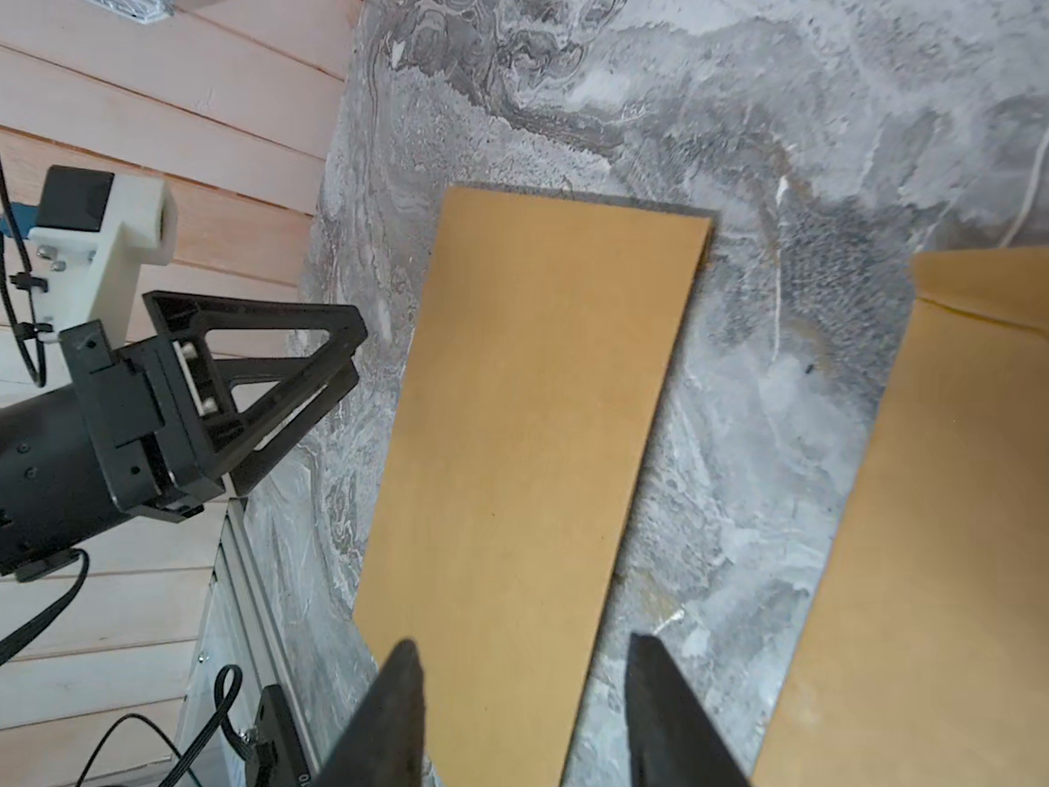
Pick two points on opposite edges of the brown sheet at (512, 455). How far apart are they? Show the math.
Physical size ~ 23.8 cm
Edges: (432, 758), (580, 203)
Size in the image = sqrt((580 - 432)**2 + (758 - 203)**2) = 574 px
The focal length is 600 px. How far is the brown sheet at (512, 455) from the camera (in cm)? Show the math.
Depth = focal length * physical size / size in the image = 600 * 23.8 / 574 = 24.9 cm
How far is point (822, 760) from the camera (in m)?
0.14
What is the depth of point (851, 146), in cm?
16.1
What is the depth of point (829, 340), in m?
0.16
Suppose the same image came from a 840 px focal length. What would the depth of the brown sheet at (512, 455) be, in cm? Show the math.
Depth = focal length * physical size / size in the image = 840 * 23.8 / 574 = 34.8 cm
